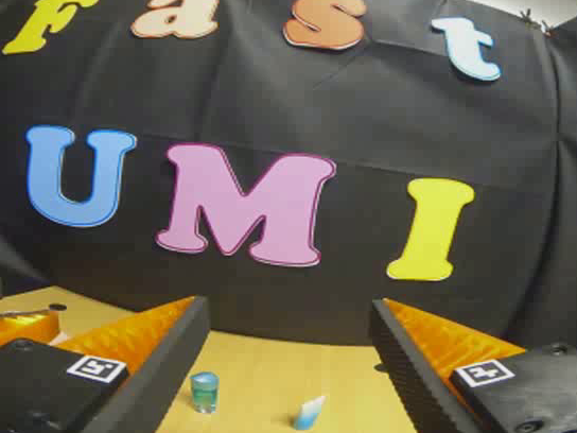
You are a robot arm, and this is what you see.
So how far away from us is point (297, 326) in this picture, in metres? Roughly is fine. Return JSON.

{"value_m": 0.75}

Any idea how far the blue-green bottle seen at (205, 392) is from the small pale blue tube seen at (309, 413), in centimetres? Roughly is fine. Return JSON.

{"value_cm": 17}

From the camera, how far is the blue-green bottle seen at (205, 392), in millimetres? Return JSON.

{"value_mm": 412}

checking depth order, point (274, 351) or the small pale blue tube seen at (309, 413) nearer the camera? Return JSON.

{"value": "small pale blue tube seen at (309, 413)"}

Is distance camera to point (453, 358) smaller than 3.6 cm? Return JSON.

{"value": false}

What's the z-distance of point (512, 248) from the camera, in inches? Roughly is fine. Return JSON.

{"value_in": 28}

